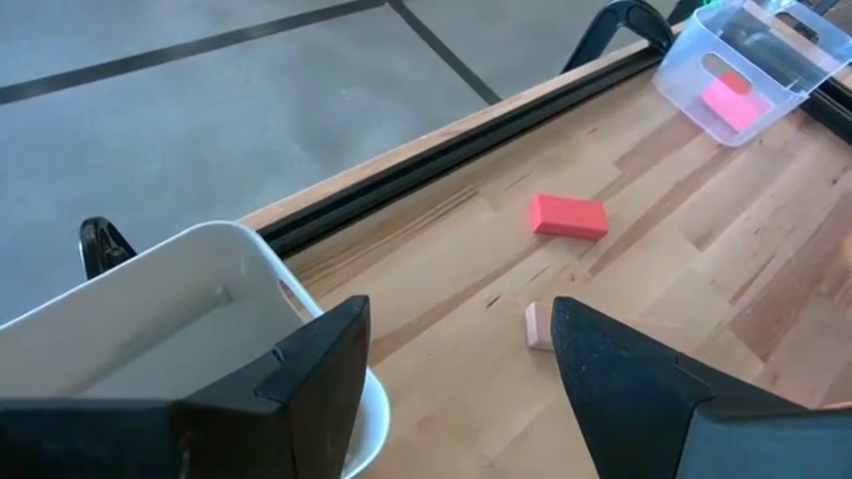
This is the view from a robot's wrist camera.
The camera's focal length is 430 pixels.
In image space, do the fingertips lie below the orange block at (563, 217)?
Yes
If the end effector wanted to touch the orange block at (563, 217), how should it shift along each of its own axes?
Right: 0.099 m; down: 0.045 m; forward: 0.244 m
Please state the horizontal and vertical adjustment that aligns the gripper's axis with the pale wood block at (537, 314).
Right: 0.067 m; down: 0.099 m
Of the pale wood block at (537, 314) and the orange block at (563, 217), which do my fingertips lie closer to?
The pale wood block
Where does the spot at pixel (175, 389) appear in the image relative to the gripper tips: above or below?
Below
